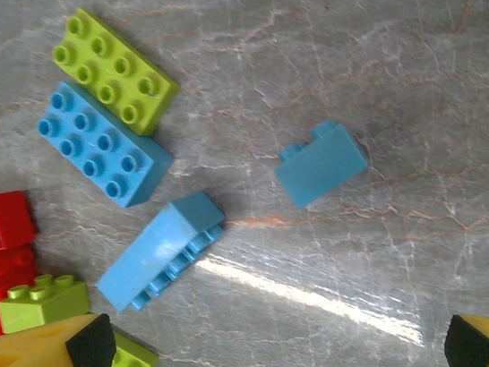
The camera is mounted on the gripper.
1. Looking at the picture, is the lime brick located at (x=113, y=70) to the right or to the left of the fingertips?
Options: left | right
left
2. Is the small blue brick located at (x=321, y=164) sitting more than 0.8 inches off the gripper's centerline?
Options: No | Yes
Yes
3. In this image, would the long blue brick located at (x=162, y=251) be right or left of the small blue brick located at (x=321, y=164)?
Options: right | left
left
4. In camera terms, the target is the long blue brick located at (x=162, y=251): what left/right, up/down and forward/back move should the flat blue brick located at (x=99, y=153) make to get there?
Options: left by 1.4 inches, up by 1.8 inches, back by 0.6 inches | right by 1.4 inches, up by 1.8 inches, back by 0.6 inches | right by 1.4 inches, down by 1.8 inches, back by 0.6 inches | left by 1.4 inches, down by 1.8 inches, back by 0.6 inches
right by 1.4 inches, down by 1.8 inches, back by 0.6 inches
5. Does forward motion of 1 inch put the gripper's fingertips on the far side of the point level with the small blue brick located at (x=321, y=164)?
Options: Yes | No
No
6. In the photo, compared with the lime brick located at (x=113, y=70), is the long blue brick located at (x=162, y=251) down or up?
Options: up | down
down
